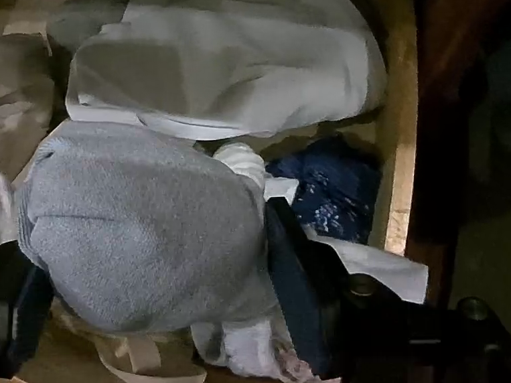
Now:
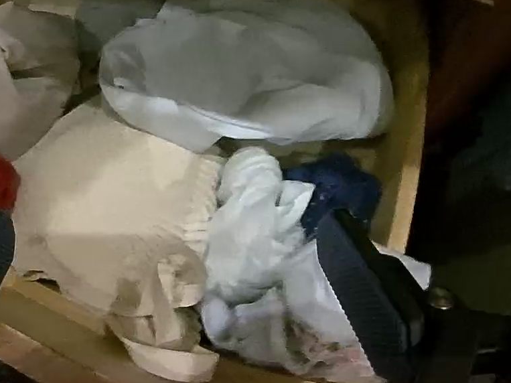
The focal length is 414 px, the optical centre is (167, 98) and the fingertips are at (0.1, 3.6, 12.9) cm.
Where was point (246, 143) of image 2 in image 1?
[224, 142]
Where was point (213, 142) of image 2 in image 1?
[190, 147]
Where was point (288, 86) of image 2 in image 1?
[261, 73]
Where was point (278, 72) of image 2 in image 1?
[250, 59]
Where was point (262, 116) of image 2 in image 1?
[234, 112]
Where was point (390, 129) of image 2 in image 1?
[384, 102]
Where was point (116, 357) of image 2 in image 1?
out of view
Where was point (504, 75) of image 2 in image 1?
[501, 25]
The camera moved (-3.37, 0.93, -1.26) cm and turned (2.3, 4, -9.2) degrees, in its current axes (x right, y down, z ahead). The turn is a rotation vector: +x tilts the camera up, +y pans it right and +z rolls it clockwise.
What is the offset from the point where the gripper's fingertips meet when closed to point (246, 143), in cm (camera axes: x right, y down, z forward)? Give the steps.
Match in image 1: (224, 142)
Lens distortion: small
Corrected for the turn = (224, 142) rotated by (-2.3, -4, 9.2) degrees = (186, 165)
Shift in x = 186 - 246 = -60 px
Pixels from centre = 186 - 167 = 19 px
Depth = (focal length * move right - pixels from centre * move ahead) / shift = (414 * (-3.37) - 19 * (-1.26)) / (-60) = (-1395.18 - (-23.94)) / (-60) = -1371.24 / (-60) = 22.9 cm
Right of the camera = (x - centre x) * depth / focal length = (246 - 167) * 22.9 / 414 = 4.4 cm
Down from the camera = (y - centre y) * depth / focal length = (143 - 98) * 22.9 / 414 = 2.5 cm
From the fingertips = (right, down, depth) - fingertips = (4.4, 2.5, 22.9) - (0.1, 3.6, 12.9) = (4.3, -1.1, 10.0) cm
Would closing now pinch that exact spot? no
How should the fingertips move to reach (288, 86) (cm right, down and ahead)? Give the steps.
Match in image 1: (261, 73)
Lens distortion: small
Corrected for the turn = (261, 73) rotated by (-2.3, -4, 9.2) degrees = (232, 103)
Shift in x = 232 - 288 = -56 px
Pixels from centre = 232 - 167 = 65 px
Depth = (focal length * move right - pixels from centre * move ahead) / shift = (414 * (-3.37) - 65 * (-1.26)) / (-56) = (-1395.18 - (-81.9)) / (-56) = -1313.28 / (-56) = 23.5 cm
Right of the camera ~ 7.2 cm
Down from the camera ~ -0.8 cm
From the fingertips = (right, down, depth) - fingertips = (7.2, -0.8, 23.5) - (0.1, 3.6, 12.9) = (7.1, -4.4, 10.6) cm
Would closing now pinch that exact spot? no
